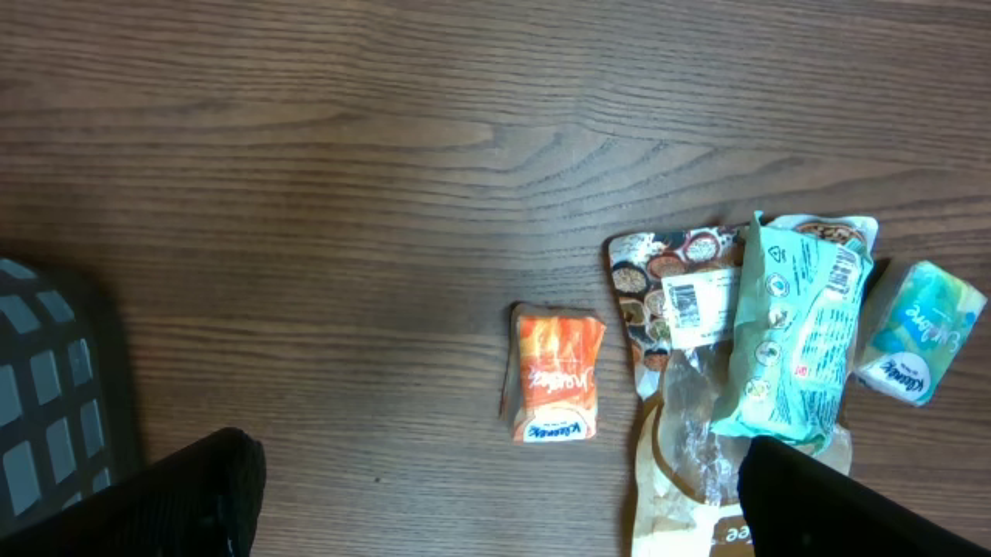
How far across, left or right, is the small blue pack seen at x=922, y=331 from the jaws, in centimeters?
I'd say 23.8 centimeters to the right.

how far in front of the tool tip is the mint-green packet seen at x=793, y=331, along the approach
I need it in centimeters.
It's 14.8 centimeters.

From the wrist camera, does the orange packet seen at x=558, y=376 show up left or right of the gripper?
The orange packet seen at x=558, y=376? right.

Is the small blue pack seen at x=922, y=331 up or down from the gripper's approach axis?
To aim directly at the small blue pack seen at x=922, y=331, the end effector must shift, in its own frame, down.

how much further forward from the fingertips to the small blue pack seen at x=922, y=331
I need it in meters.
0.167 meters more.

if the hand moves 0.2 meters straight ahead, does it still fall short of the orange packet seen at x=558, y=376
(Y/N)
N

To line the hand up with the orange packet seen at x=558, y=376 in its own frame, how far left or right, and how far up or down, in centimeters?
Aligning the claw with the orange packet seen at x=558, y=376 in the gripper's frame takes 3.4 centimeters to the right and 9.6 centimeters down.

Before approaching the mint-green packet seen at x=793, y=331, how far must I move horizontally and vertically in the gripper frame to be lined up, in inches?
The gripper should go 6.0 inches to the right and 2.5 inches down.

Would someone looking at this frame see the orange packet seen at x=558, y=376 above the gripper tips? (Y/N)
Y.

